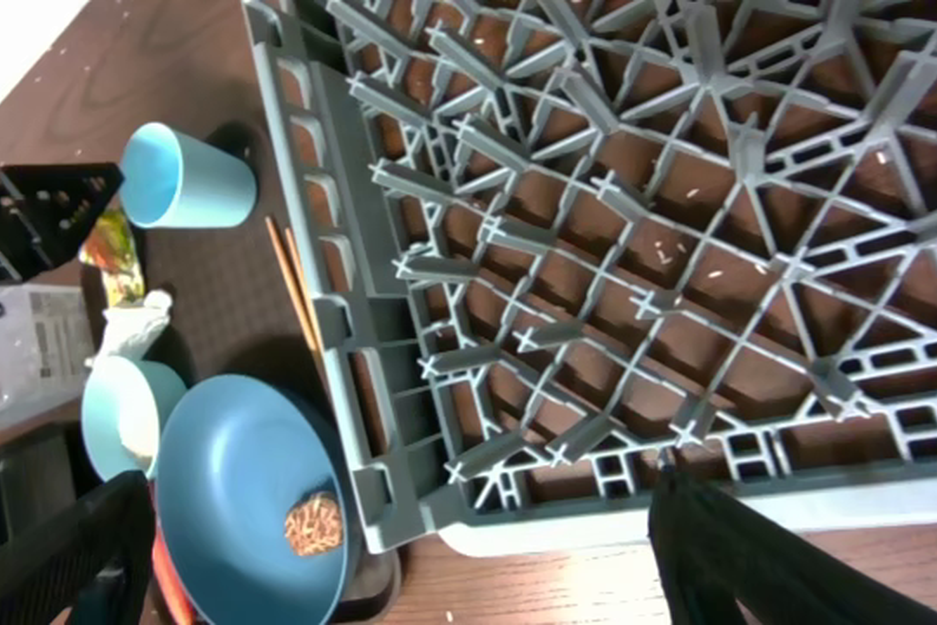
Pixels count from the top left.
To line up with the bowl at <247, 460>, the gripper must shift left.
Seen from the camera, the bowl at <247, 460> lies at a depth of 0.47 metres.
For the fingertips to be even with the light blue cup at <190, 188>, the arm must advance 0.33 metres.
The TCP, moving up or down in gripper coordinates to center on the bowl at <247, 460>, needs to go 0.24 metres down.
